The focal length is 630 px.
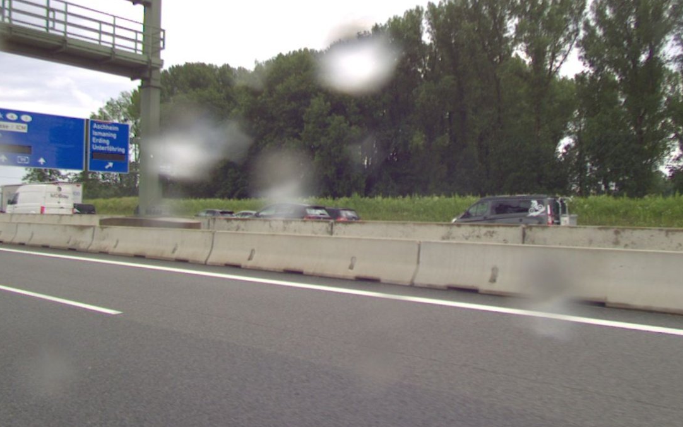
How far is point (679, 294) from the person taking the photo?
27.4 feet

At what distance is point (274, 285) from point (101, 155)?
64.7 m

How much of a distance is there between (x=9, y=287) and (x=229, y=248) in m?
4.73

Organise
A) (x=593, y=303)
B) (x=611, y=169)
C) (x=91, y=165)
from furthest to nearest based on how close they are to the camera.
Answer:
(x=611, y=169) > (x=91, y=165) > (x=593, y=303)

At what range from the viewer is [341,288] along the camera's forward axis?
37.0ft

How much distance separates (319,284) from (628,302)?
16.9 feet

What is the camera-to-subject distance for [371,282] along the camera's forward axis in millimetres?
11866

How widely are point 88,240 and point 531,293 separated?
14.5m

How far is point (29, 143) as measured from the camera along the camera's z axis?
6424 cm

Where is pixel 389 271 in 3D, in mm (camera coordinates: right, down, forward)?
(860, 1031, 11468)

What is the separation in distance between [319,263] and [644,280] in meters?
6.10

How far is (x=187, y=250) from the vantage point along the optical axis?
1579cm

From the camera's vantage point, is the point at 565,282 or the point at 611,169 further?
the point at 611,169

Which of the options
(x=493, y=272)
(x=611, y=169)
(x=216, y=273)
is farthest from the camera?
(x=611, y=169)

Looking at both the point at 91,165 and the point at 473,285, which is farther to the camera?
the point at 91,165

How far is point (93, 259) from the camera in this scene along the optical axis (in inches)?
701

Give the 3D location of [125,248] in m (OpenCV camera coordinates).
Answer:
(-6.08, 0.96, 17.71)

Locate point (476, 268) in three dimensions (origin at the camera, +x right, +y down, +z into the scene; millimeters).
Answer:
(2203, 862, 10388)

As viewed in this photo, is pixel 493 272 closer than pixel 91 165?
Yes

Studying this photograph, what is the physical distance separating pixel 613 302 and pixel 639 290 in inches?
16.6

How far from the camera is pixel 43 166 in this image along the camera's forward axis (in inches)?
2569

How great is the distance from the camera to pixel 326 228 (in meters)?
18.7

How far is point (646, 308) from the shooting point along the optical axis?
27.9ft
